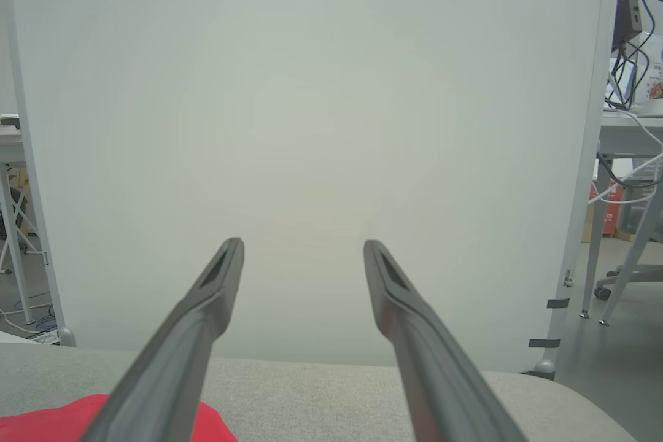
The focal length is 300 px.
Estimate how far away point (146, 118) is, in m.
0.652
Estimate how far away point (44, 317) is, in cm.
136.2
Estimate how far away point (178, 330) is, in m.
0.072
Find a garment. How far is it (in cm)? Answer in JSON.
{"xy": [43, 423], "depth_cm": 32.7}
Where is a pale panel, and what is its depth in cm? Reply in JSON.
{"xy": [301, 154], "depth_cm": 62.2}
